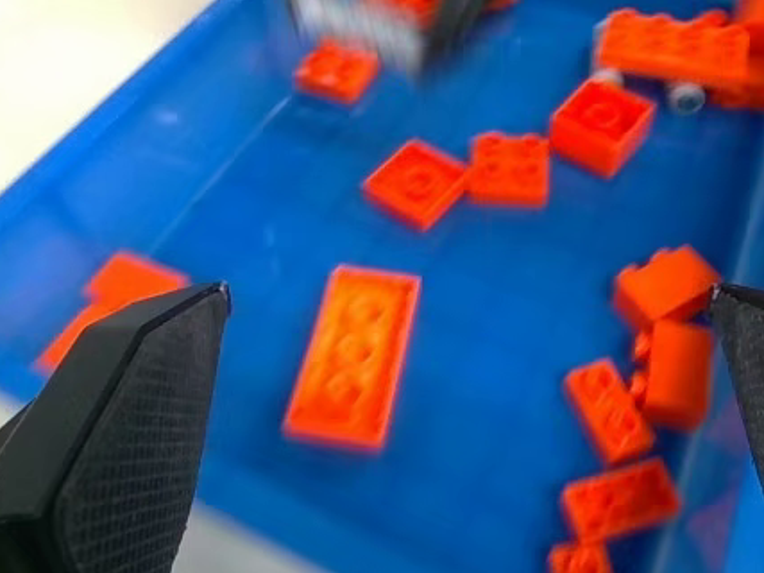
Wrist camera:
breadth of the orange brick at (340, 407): 0.030 meters
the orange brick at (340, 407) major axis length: 0.061 meters
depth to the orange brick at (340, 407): 0.217 meters
